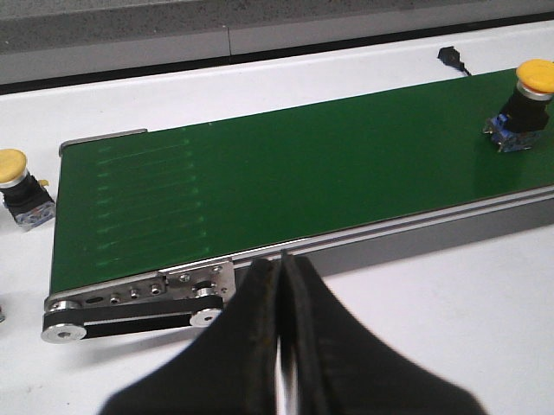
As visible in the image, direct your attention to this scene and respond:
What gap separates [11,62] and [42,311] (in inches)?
12.63

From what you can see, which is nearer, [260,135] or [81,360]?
[81,360]

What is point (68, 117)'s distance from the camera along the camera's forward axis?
1.685ft

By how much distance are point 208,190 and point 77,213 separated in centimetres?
10.4

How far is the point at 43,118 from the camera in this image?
20.17 inches

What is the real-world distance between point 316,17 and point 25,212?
0.411 metres

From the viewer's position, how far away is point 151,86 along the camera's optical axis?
55.2 cm

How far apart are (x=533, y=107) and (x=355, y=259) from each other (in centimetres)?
19.0

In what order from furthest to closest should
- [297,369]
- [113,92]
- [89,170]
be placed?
[113,92] → [89,170] → [297,369]

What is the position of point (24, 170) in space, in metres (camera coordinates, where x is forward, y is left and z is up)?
(0.378, 0.222, 0.017)

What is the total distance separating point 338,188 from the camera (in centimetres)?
36.0

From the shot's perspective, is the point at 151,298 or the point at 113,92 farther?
the point at 113,92

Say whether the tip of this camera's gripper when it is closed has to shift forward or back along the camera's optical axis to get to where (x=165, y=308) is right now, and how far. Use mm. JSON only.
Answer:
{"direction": "forward", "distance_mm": 195}

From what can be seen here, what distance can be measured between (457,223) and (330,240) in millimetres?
120

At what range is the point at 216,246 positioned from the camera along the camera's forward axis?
0.324 metres

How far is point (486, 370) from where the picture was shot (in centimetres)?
33.7

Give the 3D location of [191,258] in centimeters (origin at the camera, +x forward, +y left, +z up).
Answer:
(31.8, 6.4, -5.1)

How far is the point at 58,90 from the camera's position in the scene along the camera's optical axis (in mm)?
544

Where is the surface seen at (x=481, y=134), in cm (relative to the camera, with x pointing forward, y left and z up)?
(39.9, -18.9, 5.2)

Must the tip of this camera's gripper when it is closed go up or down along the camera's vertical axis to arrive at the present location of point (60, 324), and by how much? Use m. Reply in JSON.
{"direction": "down", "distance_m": 0.056}

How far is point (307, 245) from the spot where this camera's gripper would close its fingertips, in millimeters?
218

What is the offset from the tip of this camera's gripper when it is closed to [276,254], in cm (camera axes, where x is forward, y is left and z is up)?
(21.5, 0.0, -1.7)

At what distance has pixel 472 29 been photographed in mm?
642

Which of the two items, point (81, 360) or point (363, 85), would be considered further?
point (363, 85)

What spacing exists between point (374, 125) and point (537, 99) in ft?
0.433

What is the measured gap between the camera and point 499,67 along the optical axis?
23.06 inches

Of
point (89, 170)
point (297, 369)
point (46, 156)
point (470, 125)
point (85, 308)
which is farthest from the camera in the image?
point (46, 156)
